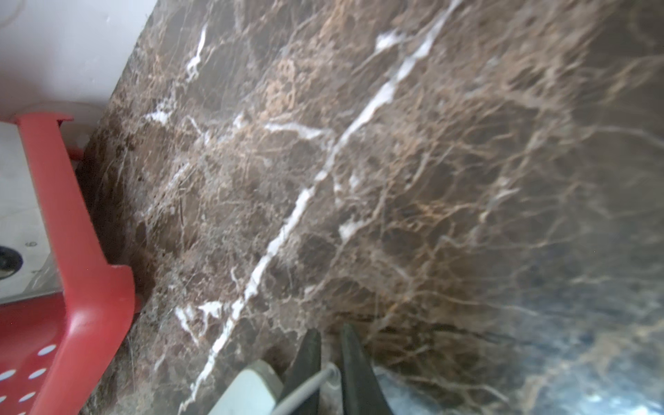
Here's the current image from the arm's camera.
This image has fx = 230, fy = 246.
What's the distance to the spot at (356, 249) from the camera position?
I'd estimate 0.097 meters.
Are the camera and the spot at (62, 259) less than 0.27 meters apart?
Yes.
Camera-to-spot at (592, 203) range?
0.066 meters from the camera.
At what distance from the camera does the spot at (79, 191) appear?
Looks like 0.152 meters.
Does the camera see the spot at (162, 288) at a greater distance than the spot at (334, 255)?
Yes.
